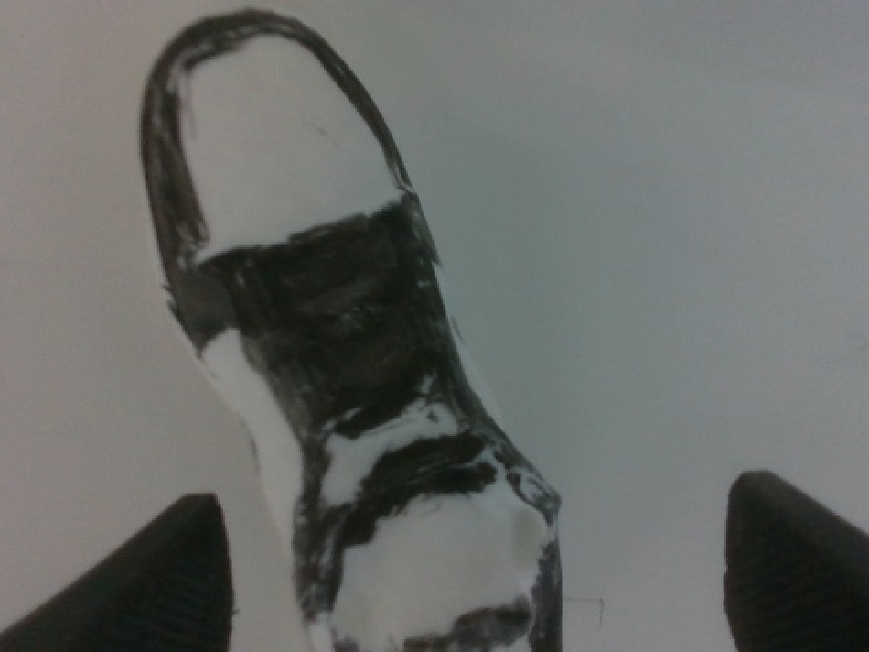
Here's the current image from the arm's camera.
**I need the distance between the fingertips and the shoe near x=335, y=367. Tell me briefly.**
Something like 40 millimetres.

